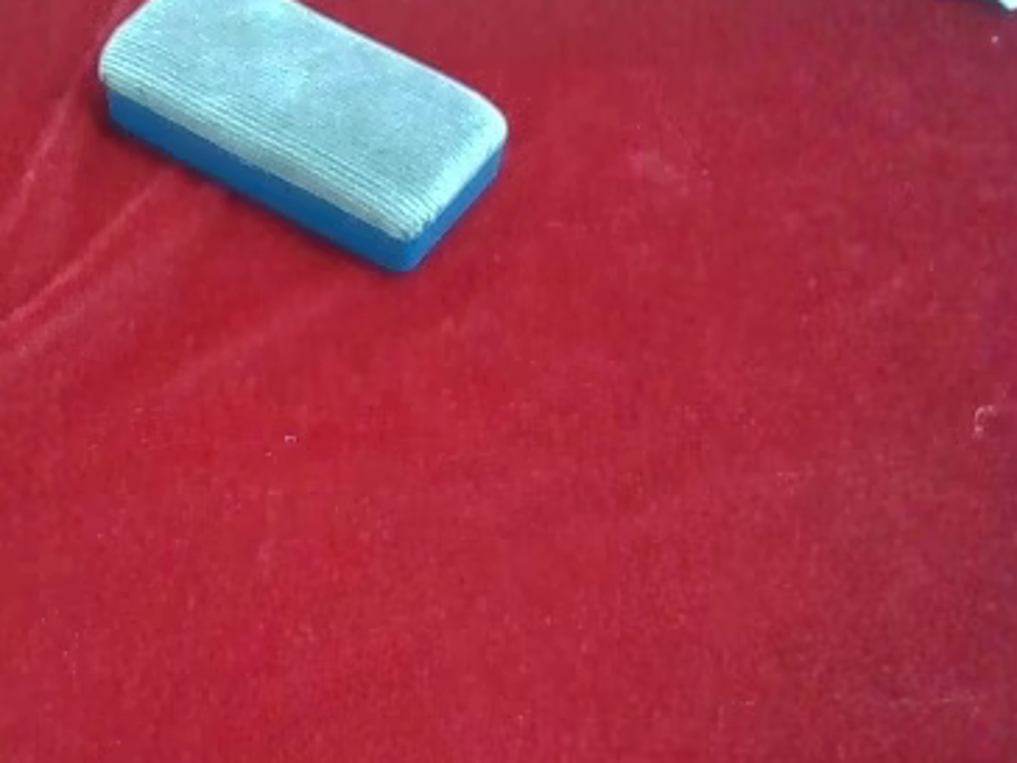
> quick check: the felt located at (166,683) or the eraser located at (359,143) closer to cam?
the felt
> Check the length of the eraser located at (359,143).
~114 mm
